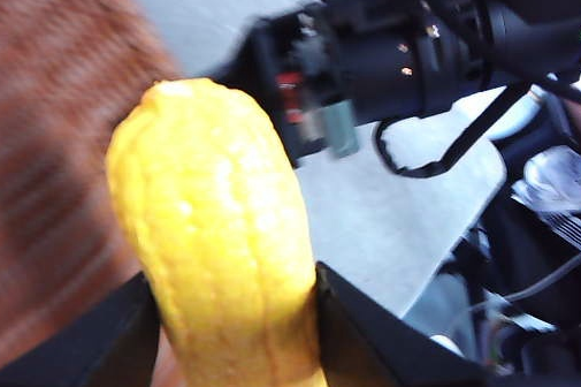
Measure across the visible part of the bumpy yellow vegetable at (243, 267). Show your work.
Physical size ≈ 3.0 cm
Endpoints: (157, 301), (309, 243)
Size in the image = √((309 - 157)² + (301 - 243)²) = 163 px
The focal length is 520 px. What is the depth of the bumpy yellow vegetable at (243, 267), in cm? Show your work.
Distance = focal length · physical size / size in the image = 520 · 3.0 / 163 = 9.6 cm
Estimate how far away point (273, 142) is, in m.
0.097
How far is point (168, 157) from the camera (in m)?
0.088
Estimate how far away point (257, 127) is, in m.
0.095
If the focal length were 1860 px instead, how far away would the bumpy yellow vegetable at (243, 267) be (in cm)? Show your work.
Distance = focal length · physical size / size in the image = 1860 · 3.0 / 163 = 34.2 cm
